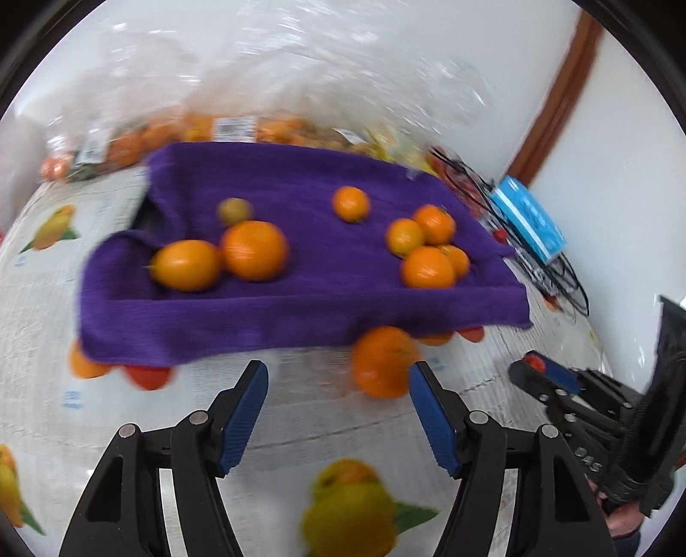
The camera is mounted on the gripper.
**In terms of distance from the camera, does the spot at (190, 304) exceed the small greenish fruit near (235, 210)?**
no

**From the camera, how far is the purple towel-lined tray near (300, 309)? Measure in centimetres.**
It's 13.3 centimetres away.

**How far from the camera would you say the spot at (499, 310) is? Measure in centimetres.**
Somewhere near 20.8 centimetres.

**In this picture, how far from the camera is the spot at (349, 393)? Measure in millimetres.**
The camera is 148 millimetres from the spot at (349, 393).

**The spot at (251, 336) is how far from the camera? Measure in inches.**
Estimated at 5.2 inches.

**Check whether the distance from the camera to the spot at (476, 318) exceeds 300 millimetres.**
no

